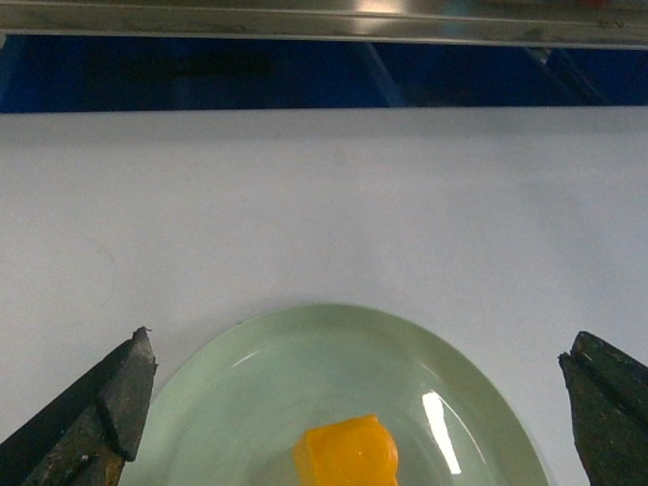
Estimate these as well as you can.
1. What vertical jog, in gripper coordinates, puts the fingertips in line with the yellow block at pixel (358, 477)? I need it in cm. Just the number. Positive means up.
-9
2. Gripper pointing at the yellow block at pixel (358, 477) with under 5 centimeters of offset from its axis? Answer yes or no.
no
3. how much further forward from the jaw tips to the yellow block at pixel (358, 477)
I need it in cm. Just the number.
3
